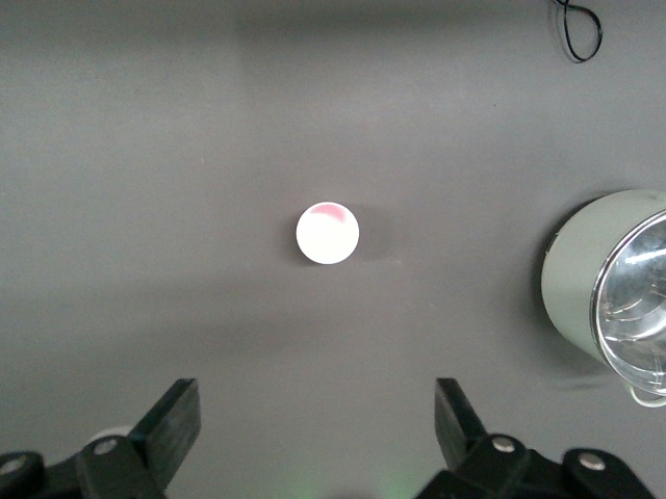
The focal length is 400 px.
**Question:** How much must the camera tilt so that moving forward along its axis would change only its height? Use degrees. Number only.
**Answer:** 13

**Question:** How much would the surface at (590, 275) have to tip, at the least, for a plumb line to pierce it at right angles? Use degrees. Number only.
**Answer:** 89

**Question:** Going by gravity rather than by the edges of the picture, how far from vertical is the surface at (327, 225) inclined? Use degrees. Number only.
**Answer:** 83

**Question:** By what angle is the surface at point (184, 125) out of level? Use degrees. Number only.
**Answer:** 0

